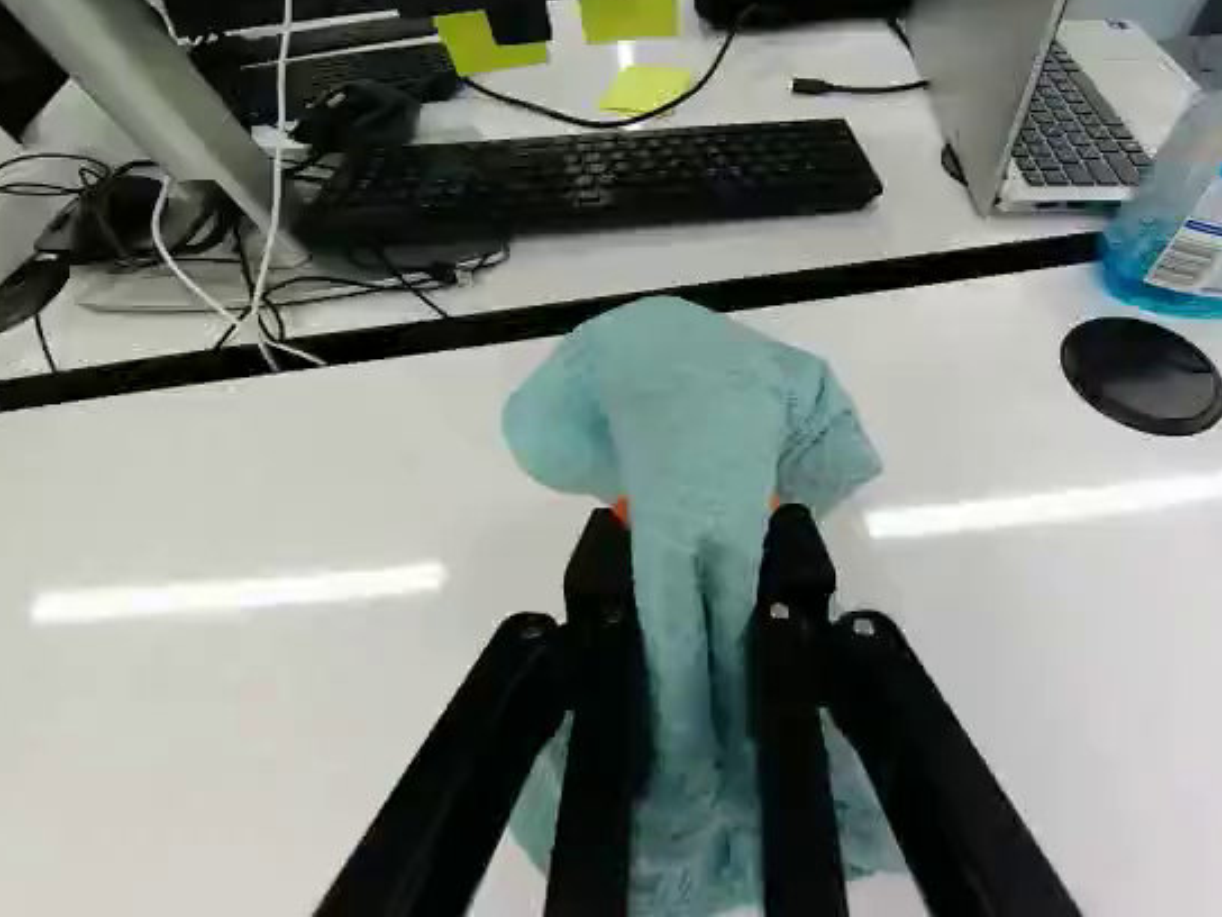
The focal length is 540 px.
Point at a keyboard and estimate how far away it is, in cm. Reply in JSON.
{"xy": [459, 192], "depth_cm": 40.3}
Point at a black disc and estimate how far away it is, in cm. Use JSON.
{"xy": [1144, 376], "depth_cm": 31.5}
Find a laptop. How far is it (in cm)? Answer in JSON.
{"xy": [1059, 109], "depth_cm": 44.6}
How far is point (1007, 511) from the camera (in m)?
0.28
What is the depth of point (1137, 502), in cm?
27.4
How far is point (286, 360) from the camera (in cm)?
37.9
